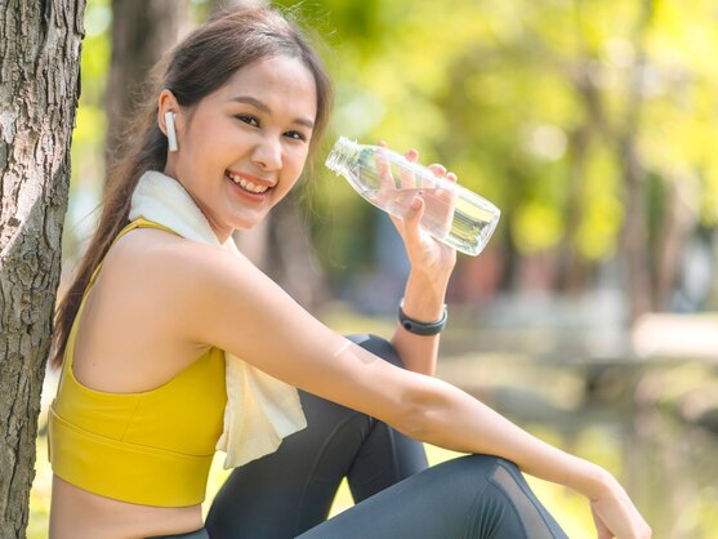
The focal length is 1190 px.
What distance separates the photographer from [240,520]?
8.89ft

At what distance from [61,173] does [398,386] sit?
0.80m

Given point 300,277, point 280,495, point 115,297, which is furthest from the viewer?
point 300,277

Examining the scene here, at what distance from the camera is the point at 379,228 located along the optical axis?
33.9 meters

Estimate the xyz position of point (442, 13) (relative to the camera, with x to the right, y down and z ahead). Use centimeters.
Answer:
(91, -279, 1298)

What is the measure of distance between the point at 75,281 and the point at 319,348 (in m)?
0.62

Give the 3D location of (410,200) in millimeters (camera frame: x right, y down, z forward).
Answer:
(127, -170, 2934)

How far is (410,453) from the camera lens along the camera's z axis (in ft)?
9.49

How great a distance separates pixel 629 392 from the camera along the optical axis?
11027 millimetres

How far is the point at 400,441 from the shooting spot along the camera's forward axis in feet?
9.42

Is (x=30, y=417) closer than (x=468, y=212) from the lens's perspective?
Yes

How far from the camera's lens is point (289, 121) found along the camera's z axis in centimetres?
247

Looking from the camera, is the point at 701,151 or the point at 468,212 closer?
the point at 468,212

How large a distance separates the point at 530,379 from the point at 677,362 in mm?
1964

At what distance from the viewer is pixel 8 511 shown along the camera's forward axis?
2.35 m

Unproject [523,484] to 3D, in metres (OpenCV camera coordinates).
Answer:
(0.33, 0.43, 2.38)

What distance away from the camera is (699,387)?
33.5 feet

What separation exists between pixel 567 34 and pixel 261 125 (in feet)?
39.3

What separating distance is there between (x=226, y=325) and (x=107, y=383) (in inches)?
9.8

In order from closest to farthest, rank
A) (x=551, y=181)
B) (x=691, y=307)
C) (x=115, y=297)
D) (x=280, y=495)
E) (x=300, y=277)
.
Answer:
1. (x=115, y=297)
2. (x=280, y=495)
3. (x=300, y=277)
4. (x=551, y=181)
5. (x=691, y=307)

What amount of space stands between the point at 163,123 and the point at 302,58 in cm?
33

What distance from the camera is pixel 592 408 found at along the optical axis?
1098 cm

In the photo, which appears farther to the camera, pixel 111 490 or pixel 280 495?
pixel 280 495
